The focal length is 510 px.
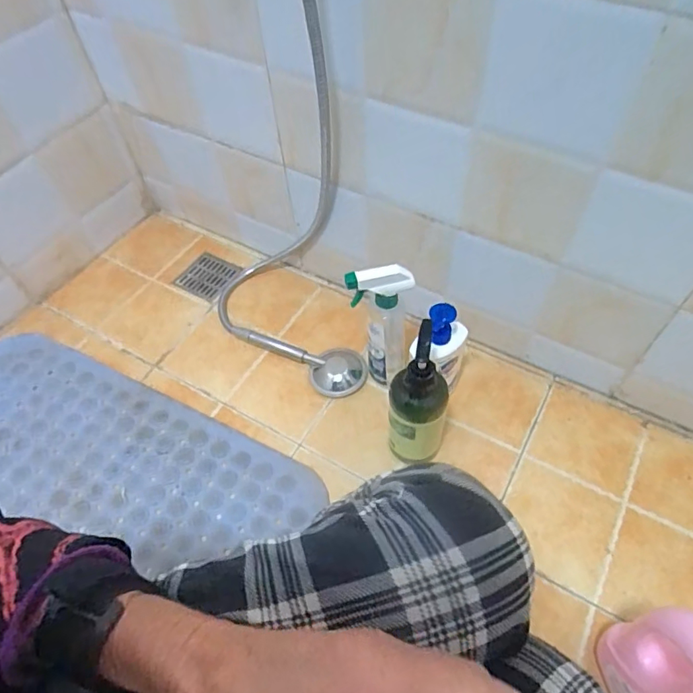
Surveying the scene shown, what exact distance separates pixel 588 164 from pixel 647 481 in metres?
0.449

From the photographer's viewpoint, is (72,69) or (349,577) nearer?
(349,577)

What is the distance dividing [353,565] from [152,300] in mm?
806

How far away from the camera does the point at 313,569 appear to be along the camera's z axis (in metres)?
0.267

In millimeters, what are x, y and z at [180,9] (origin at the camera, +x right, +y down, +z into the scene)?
(-224, -453, 703)

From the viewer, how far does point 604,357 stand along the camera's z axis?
0.746 m

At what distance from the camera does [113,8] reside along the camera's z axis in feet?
2.407

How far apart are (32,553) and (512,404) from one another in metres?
0.681

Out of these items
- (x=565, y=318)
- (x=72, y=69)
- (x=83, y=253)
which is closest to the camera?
(x=565, y=318)

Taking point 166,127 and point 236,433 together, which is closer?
point 236,433

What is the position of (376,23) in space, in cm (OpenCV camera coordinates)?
(3.3, -34.3, 54.7)

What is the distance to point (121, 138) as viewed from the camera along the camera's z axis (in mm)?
945

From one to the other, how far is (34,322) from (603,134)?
3.110 feet

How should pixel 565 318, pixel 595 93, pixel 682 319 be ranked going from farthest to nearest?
pixel 565 318
pixel 682 319
pixel 595 93

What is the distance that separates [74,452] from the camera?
0.789 meters

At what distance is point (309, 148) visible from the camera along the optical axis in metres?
0.737

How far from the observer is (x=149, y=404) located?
821 mm

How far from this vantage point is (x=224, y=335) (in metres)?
0.902

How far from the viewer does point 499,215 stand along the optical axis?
654 millimetres

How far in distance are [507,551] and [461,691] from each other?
89mm

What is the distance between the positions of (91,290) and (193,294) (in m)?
0.195

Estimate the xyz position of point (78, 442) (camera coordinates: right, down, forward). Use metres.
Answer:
(-0.413, 0.149, 0.797)

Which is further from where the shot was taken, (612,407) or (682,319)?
(612,407)
